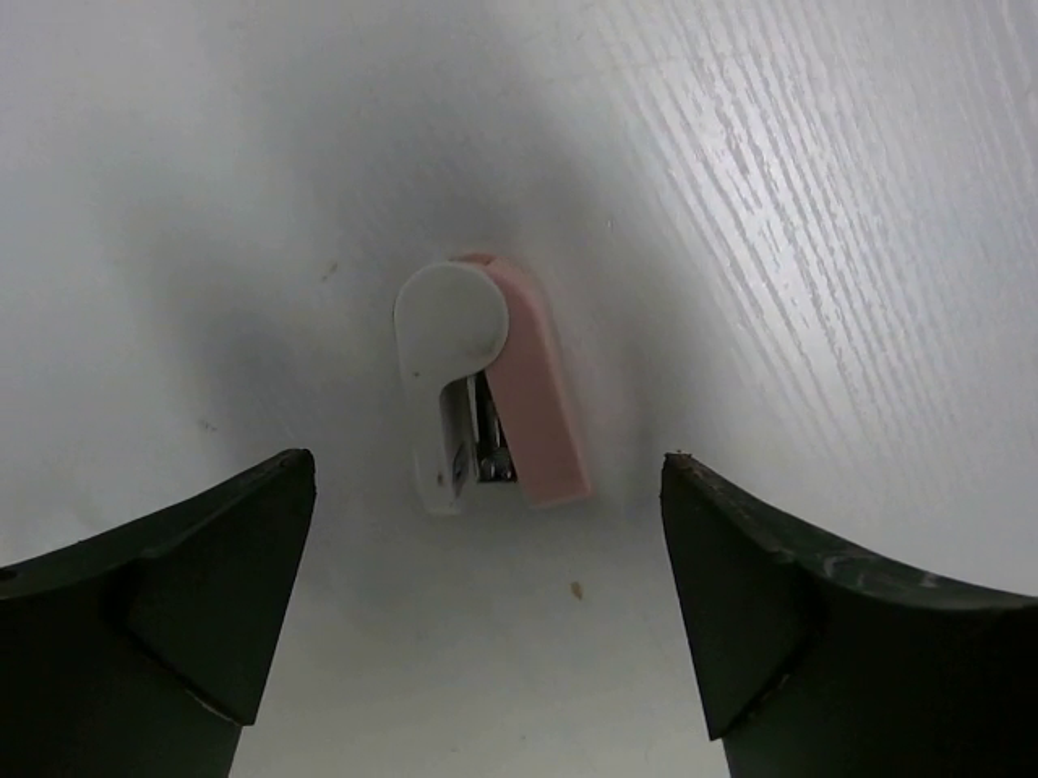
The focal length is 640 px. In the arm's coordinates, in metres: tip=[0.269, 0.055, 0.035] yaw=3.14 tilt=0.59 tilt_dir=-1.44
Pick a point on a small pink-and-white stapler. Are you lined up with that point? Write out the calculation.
Small pink-and-white stapler: pixel (484, 386)
Where the gripper would land: (489, 452)
Error right in the picture ≈ -0.001 m
Error up in the picture ≈ 0.017 m
Picture right, in the arm's axes = (cos(yaw), sin(yaw)) = (cos(3.14), sin(3.14)) = (-1.000, 0.002)
Picture up, in the arm's axes = (-sin(yaw), cos(yaw)) = (-0.002, -1.000)
Move = error right * picture right + error up * picture up = -0.001 * (-1.000, 0.002) + 0.017 * (-0.002, -1.000) = (0.001, -0.017) m
New position = tip + move = (0.269, 0.055) + (0.001, -0.017) = (0.270, 0.038) m
Length of the move = sqrt(0.001^2 + (-0.017)^2) = 0.017 m
Lined up (within 0.02 m)? 0.017 < 0.02, so yes
